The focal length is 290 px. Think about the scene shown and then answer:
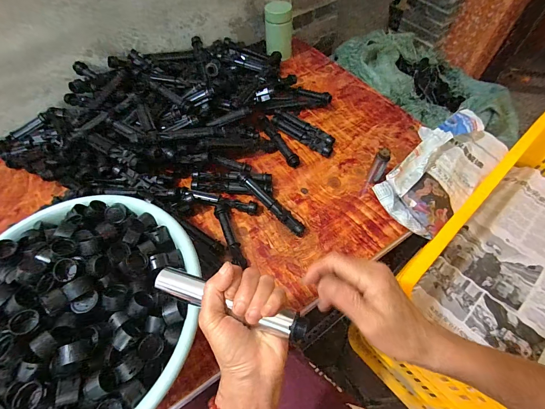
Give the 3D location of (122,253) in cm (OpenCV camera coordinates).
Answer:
(-18.3, 6.0, 35.2)

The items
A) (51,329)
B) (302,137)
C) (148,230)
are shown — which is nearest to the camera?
(51,329)

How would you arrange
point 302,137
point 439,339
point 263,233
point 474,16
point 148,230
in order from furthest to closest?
1. point 474,16
2. point 302,137
3. point 263,233
4. point 148,230
5. point 439,339

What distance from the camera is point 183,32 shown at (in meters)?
0.663

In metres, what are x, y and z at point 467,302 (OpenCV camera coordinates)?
(0.349, 0.175, 0.519)

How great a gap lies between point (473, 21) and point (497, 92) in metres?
0.767

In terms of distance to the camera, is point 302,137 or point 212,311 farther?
point 302,137

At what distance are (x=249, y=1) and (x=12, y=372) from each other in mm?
815

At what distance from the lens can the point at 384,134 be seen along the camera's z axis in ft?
1.984

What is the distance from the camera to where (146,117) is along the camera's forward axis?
21.01 inches

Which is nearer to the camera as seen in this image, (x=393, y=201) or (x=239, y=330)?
(x=239, y=330)

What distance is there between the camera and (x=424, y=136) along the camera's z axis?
19.93 inches

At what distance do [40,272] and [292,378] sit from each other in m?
0.400

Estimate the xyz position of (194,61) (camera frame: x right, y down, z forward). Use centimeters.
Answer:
(-17.7, -32.7, 65.9)

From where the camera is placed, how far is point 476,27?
1349 mm

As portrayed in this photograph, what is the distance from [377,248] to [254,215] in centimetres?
21.1

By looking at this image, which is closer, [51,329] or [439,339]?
[439,339]

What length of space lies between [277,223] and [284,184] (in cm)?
8.4

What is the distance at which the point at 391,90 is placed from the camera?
738 mm

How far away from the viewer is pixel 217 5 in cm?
67.5

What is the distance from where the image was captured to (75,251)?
0.339 m

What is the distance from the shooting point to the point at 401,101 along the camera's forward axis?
2.384ft

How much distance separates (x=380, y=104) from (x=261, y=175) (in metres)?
0.345
